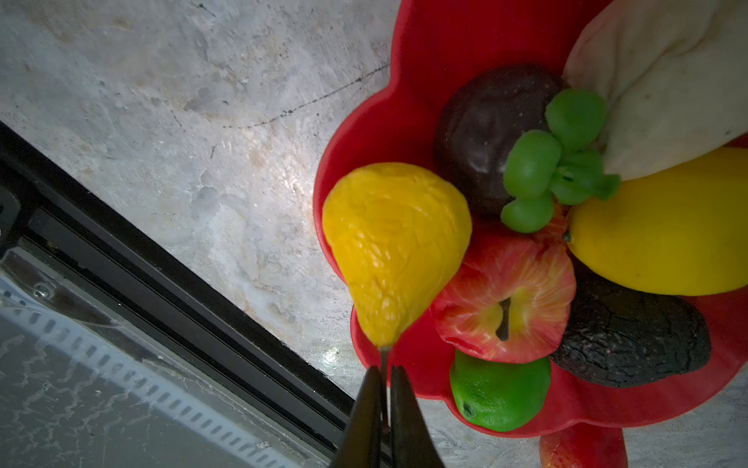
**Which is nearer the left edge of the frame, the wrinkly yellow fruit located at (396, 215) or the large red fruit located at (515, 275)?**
the wrinkly yellow fruit

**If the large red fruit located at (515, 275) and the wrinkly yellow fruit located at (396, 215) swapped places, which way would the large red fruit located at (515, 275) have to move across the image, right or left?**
left

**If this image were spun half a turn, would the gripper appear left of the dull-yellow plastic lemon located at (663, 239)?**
no

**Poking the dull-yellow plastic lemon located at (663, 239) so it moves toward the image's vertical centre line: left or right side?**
right

